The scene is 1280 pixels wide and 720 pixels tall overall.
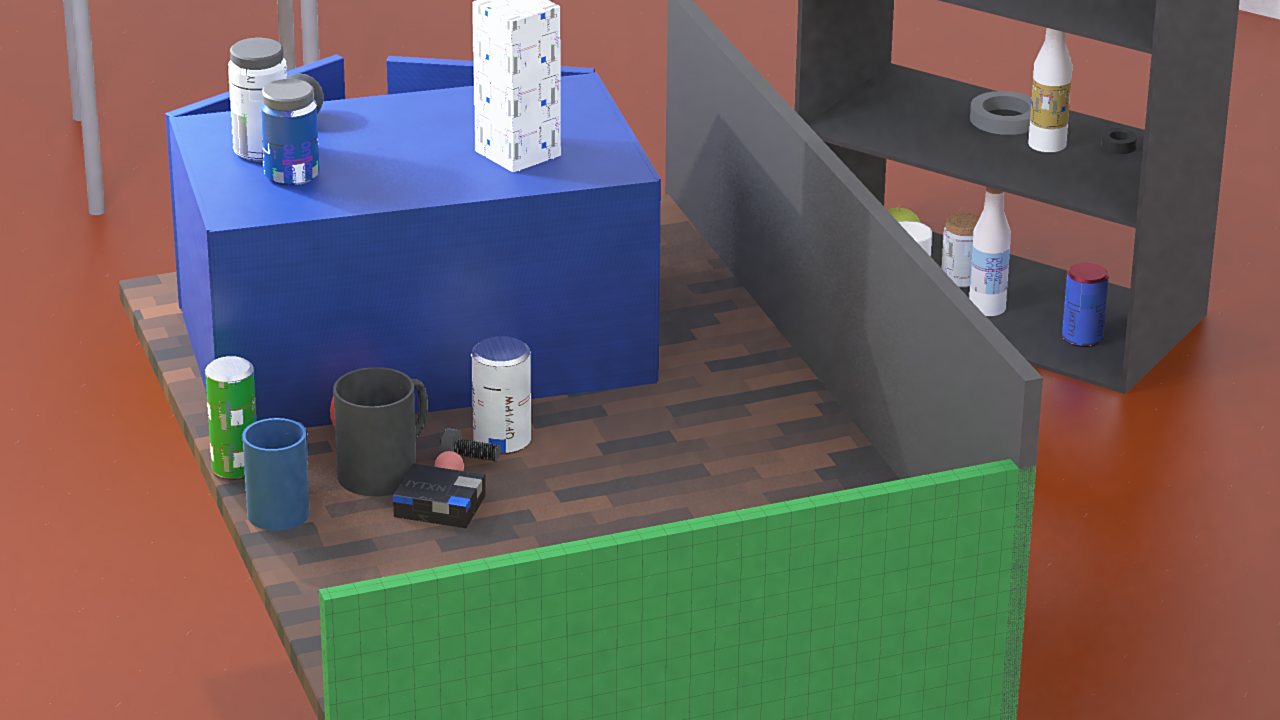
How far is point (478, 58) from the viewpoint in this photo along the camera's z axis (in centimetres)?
381.6

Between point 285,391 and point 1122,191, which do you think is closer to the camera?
point 285,391

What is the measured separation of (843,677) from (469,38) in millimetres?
3076

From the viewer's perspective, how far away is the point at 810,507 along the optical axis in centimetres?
338.0

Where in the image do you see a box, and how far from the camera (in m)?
(517, 81), 3.782 m

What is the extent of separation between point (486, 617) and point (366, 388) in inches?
20.78

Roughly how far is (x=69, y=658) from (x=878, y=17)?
1.777 meters

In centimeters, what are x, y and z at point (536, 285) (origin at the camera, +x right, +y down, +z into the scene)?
(-11.9, -8.6, 384.4)

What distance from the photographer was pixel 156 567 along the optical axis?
477.7cm

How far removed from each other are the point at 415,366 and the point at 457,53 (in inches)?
99.76

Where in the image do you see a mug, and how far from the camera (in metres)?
(276, 474), 3.629 metres

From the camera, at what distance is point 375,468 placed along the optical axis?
3.710 m

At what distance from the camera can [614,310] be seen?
3887 millimetres

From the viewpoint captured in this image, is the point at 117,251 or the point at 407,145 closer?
the point at 407,145

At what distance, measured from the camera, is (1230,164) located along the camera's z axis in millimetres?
5932

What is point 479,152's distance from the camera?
3876 millimetres

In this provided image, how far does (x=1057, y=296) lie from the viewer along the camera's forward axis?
17.995 feet

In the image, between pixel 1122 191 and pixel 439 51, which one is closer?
pixel 1122 191

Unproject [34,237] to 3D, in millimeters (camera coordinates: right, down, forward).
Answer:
(-1024, -207, 5655)
